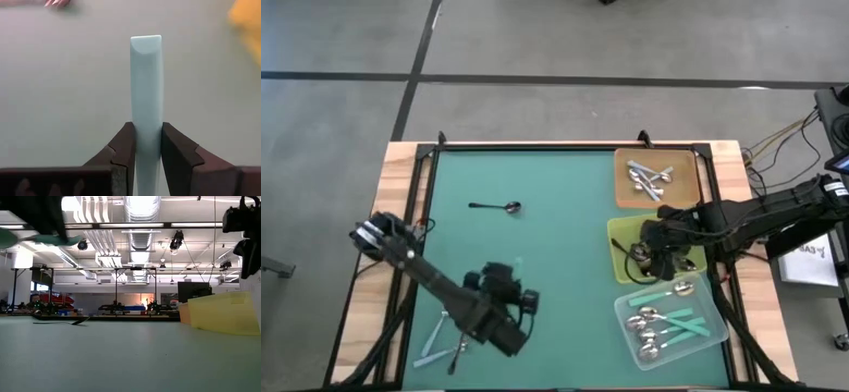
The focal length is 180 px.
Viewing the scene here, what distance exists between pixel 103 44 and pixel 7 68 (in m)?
0.140

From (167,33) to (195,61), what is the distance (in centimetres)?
6.8

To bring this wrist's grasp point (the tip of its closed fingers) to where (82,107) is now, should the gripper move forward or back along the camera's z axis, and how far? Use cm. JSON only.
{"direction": "forward", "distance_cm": 13.2}

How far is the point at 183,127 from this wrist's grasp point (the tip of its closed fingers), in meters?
0.156

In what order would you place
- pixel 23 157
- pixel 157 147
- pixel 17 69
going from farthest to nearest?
1. pixel 17 69
2. pixel 23 157
3. pixel 157 147

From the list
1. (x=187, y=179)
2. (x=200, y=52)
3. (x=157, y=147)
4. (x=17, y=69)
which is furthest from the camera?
(x=200, y=52)

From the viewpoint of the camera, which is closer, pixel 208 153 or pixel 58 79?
pixel 208 153

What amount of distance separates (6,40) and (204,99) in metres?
0.308

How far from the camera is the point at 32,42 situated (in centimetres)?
26.4

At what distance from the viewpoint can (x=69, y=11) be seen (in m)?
0.289

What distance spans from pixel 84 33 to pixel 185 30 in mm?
171

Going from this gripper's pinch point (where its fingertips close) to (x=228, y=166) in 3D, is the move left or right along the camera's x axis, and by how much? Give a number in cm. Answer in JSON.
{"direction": "right", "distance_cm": 2.1}

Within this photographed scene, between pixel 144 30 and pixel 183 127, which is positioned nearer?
pixel 183 127

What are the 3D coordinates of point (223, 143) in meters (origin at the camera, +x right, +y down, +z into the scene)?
(0.133, 0.066, 0.248)

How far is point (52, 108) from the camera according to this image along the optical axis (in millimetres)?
236

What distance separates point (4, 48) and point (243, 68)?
1.235 feet

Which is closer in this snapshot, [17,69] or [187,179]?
[187,179]

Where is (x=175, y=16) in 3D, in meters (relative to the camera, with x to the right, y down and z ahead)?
(0.080, -0.144, 0.312)

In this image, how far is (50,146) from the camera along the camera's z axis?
221 millimetres

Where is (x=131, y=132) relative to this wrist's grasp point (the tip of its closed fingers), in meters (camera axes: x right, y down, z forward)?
(-0.010, -0.003, -0.020)

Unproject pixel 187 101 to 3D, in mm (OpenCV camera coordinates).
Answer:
(86, 6, 263)

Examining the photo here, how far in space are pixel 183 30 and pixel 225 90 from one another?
123 millimetres

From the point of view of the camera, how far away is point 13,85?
0.240m

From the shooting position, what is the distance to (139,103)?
97 millimetres

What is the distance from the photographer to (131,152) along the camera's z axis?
0.070 m

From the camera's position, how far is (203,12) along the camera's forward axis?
32.3cm

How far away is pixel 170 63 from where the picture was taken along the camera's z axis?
280 mm
